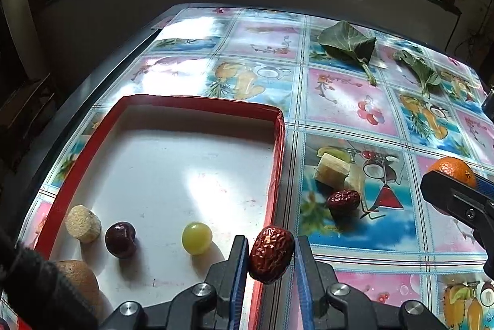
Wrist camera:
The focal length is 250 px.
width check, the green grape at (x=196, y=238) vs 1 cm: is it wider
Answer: yes
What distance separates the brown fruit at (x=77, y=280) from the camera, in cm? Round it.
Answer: 13 cm
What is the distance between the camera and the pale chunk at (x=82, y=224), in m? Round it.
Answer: 0.17 m
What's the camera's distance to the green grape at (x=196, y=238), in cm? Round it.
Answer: 17 cm
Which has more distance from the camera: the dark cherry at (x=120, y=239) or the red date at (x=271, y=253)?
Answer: the dark cherry
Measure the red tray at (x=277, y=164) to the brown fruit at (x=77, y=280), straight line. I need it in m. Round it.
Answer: 0.19 m
